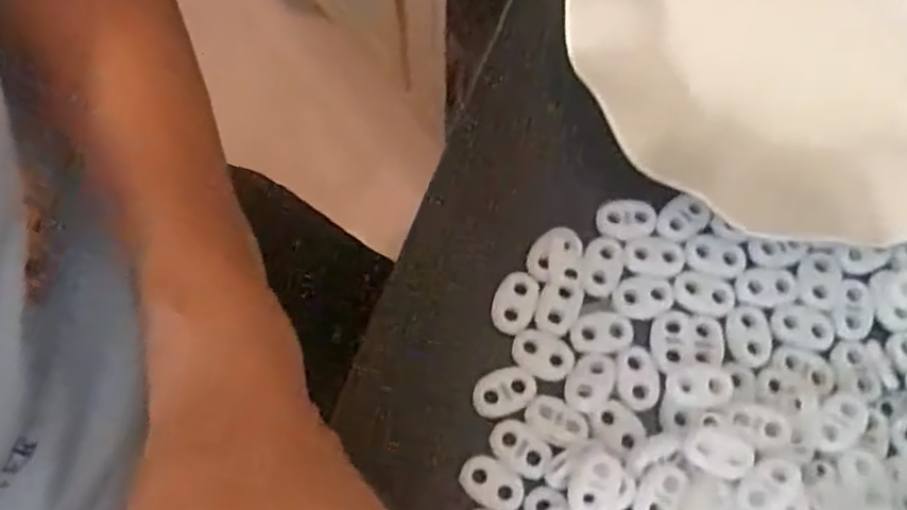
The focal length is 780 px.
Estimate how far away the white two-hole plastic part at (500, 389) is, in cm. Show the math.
Edge pixels: (473, 391), (536, 391)
Physical size ~ 2.2 cm
Size in the image = 536 - 473 = 63 px
Depth = focal length * physical size / size in the image = 780 * 2.2 / 63 = 27.2 cm
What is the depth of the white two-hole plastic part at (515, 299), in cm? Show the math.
Edge pixels: (524, 272), (504, 333)
Physical size ~ 2.4 cm
Size in the image = sqrt((524 - 504)**2 + (333 - 272)**2) = 64 px
Depth = focal length * physical size / size in the image = 780 * 2.4 / 64 = 29.2 cm
